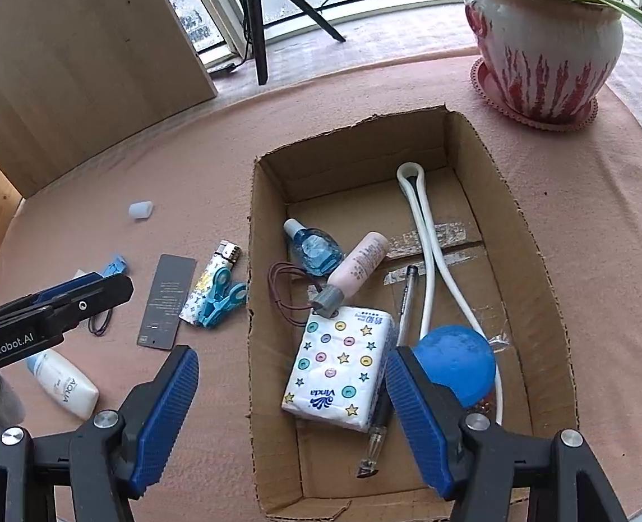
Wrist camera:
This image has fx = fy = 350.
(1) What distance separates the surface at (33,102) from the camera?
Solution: Around 41.2cm.
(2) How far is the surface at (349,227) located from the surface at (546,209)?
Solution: Roughly 17.1cm in a straight line.
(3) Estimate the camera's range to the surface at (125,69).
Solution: Roughly 41.1cm.
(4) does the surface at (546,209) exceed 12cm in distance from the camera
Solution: Yes.
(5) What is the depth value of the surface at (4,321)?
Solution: About 11.5cm.
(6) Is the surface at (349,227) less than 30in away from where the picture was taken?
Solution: Yes.
